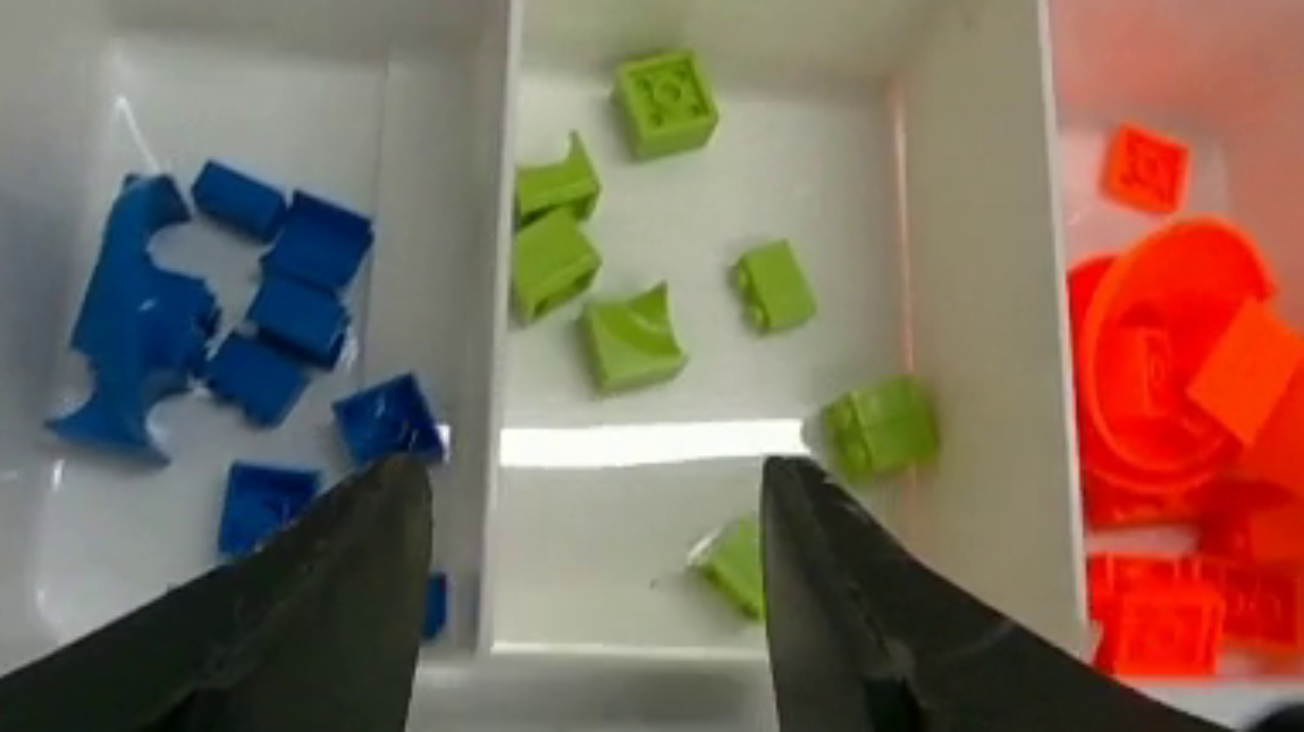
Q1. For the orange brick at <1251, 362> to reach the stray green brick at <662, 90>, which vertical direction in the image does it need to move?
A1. up

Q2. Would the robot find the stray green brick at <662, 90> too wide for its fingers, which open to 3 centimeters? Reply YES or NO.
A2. NO

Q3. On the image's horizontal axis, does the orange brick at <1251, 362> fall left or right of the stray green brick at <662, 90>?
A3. right

